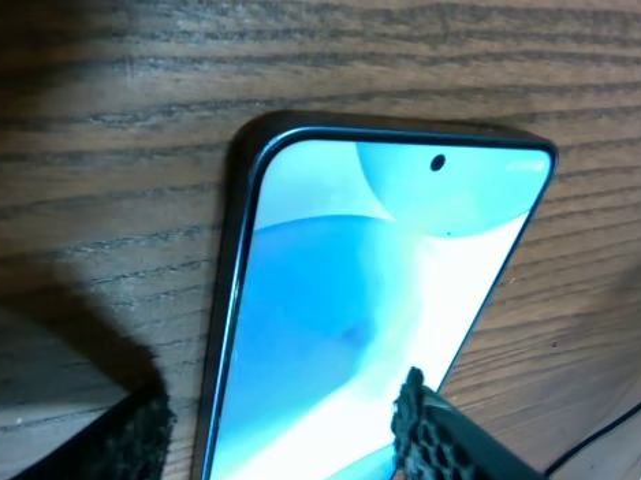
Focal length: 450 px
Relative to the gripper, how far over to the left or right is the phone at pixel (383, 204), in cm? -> It comes to 2 cm to the right.
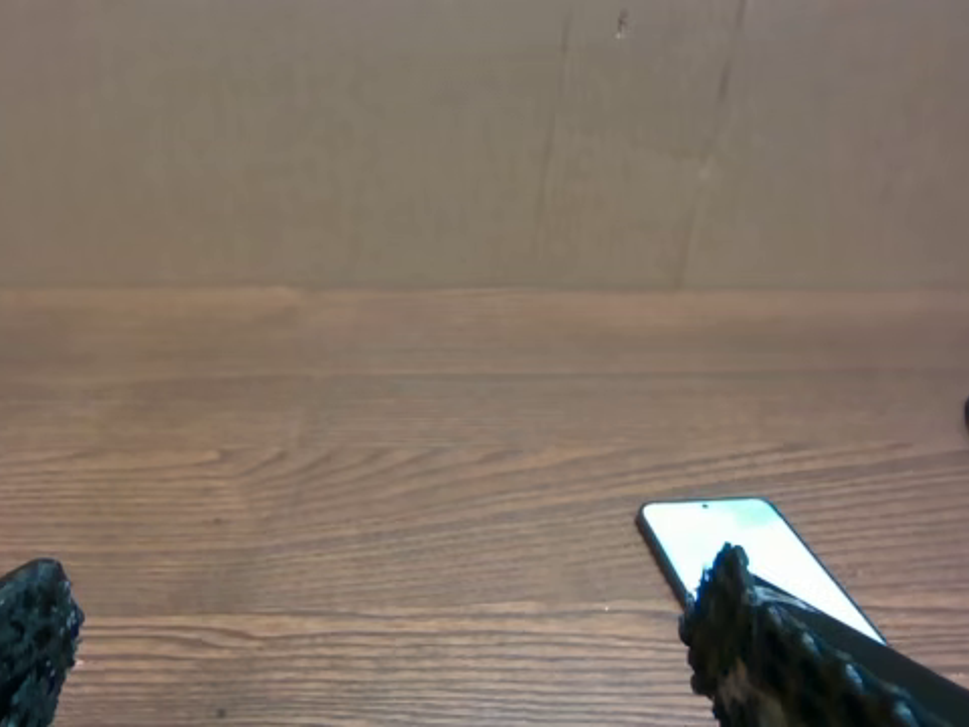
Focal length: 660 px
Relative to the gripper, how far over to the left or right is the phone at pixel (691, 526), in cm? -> It comes to 15 cm to the right.
